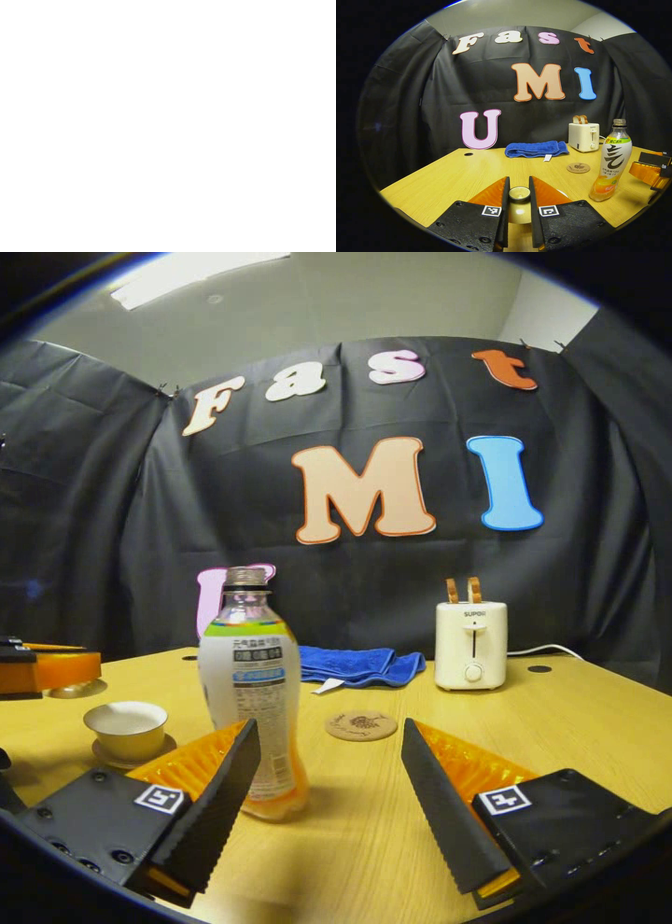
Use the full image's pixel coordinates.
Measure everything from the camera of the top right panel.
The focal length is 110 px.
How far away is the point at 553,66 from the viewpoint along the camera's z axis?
68.2 cm

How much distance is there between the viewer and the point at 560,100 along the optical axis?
0.718m

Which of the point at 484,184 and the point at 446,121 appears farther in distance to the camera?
the point at 446,121

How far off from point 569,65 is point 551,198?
1.004 metres

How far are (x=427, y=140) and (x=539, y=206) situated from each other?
932 mm

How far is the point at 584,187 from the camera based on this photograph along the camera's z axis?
0.199 meters

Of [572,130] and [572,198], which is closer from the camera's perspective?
[572,198]

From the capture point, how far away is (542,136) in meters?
0.765

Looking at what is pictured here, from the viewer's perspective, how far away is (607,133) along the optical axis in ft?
2.228

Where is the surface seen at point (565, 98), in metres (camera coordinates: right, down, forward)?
(0.439, -0.238, 0.713)

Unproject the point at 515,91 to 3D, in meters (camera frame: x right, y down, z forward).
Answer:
(0.076, -0.279, 0.745)

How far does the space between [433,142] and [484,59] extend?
853 millimetres

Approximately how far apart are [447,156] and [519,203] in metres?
0.598

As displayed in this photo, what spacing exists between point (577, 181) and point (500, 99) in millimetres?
723

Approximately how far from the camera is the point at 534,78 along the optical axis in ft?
2.285

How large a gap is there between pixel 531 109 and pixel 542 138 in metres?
0.246

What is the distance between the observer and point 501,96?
777 mm

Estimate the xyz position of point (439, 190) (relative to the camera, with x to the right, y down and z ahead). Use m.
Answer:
(-0.197, 0.205, 0.233)

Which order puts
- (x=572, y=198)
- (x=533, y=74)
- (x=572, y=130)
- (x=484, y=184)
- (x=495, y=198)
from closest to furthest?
(x=495, y=198) → (x=572, y=198) → (x=484, y=184) → (x=572, y=130) → (x=533, y=74)

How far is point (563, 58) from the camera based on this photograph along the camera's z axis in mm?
673

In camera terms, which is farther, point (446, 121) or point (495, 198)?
point (446, 121)

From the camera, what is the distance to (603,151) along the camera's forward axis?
0.127 meters

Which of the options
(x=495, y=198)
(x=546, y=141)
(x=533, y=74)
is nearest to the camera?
(x=495, y=198)
